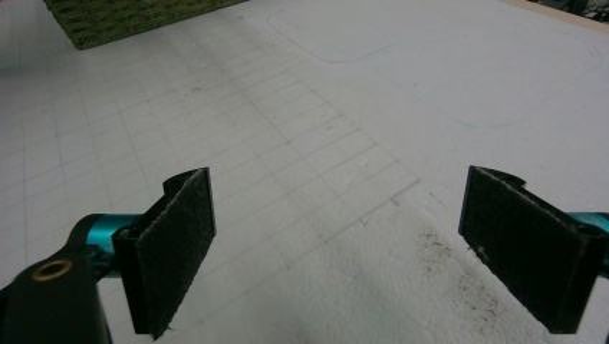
At what distance from the camera does the surface at (494, 189) appear? I need it in cm. Leave out the unit.
=> 8.5
Kindly provide the distance between the surface at (516, 99) and the surface at (494, 189). I need it in cm. Leave out the unit.
=> 19.6
Distance from the surface at (184, 291) to the surface at (351, 129)? I need it in cm. Leave out the unit.
=> 17.1
what depth is the surface at (184, 291) at
I need it in cm. Leave out the unit.
=> 8.1
Say the depth of the surface at (61, 215). I need it in cm. Leave out the unit.
=> 19.3
Depth comparison between the surface at (50, 128) and the surface at (36, 254): which is farther?
=> surface at (50, 128)
